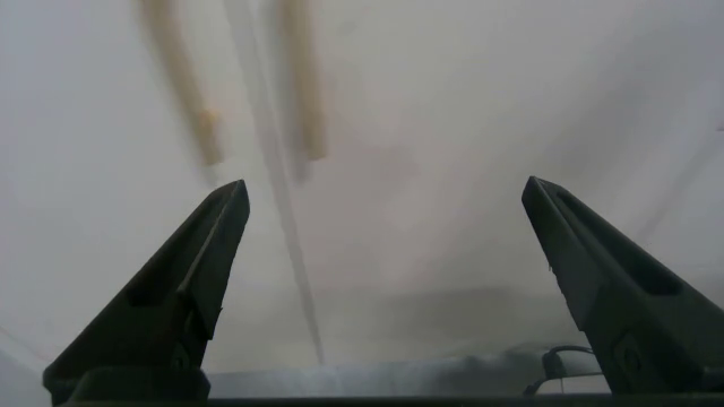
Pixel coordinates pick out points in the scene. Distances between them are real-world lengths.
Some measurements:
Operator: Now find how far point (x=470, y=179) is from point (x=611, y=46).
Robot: approx. 14.0 cm
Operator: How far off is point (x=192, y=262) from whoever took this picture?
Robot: approx. 8.9 cm
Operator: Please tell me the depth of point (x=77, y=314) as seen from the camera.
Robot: approx. 41.6 cm
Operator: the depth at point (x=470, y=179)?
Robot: approx. 33.0 cm
